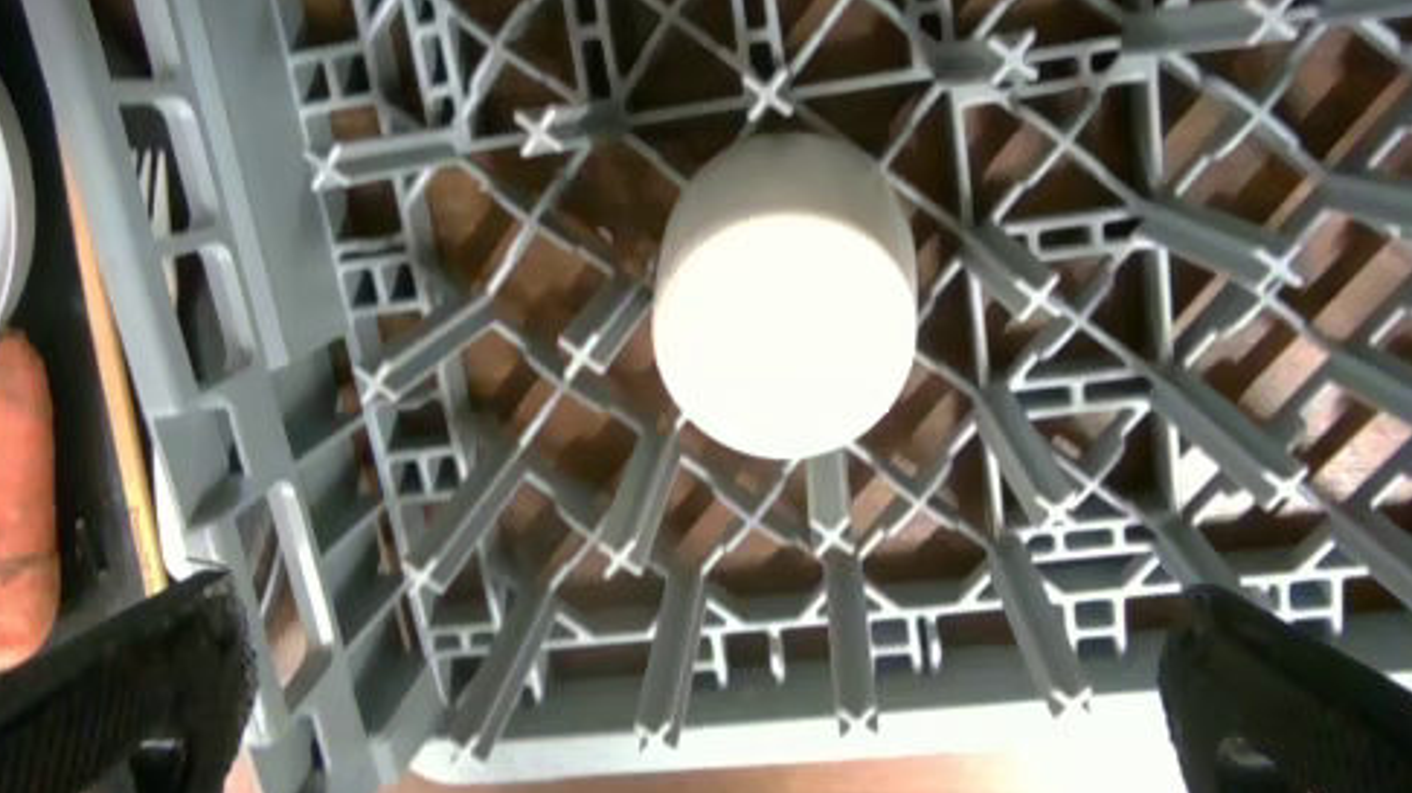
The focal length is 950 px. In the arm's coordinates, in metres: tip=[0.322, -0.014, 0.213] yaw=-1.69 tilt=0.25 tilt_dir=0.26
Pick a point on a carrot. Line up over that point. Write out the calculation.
Carrot: pixel (10, 562)
Going straight down, the gripper lands at: (746, 346)
Gap right in the image: about -0.268 m
Gap up in the image: about -0.113 m
Image right, in the arm's axes = (cos(yaw), sin(yaw)) = (cos(-1.69), sin(-1.69)) = (-0.119, -0.993)
Image up, in the arm's axes = (-sin(yaw), cos(yaw)) = (0.993, -0.119)
Move = gap right * image right + gap up * image up = -0.268 * (-0.119, -0.993) + (-0.113) * (0.993, -0.119) = (-0.080, 0.280) m
New position = tip + move = (0.322, -0.014) + (-0.080, 0.280) = (0.242, 0.266) m
Distance to move = sqrt((-0.080)^2 + 0.280^2) = 0.291 m
Lined up before the move (within 0.02 m)? 0.291 >= 0.02, so no
